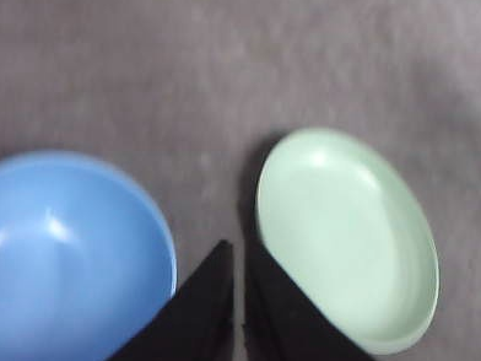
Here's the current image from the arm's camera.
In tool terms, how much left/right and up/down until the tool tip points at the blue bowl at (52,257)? left: 12.3 cm, down: 13.8 cm
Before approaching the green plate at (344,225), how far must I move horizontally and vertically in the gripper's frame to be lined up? right: 9.6 cm, down: 20.1 cm
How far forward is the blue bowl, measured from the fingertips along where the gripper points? 20.4 cm
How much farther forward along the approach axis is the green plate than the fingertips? 34.9 cm
